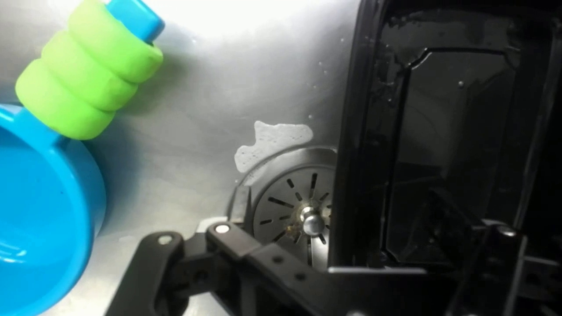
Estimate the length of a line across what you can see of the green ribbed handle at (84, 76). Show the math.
Actual span ≈ 5.1 cm
Endpoints: (45, 124), (125, 28)
Span in pixels = √((125 - 45)² + (124 - 28)²) = 125 px
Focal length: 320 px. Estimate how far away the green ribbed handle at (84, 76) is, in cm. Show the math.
Depth = focal length · actual span / span in pixels = 320 · 5.1 / 125 = 13.1 cm
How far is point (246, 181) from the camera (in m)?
0.193
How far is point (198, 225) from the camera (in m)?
0.198
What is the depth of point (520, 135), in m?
0.191
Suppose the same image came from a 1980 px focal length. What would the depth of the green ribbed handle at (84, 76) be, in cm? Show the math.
Depth = focal length · actual span / span in pixels = 1980 · 5.1 / 125 = 80.8 cm
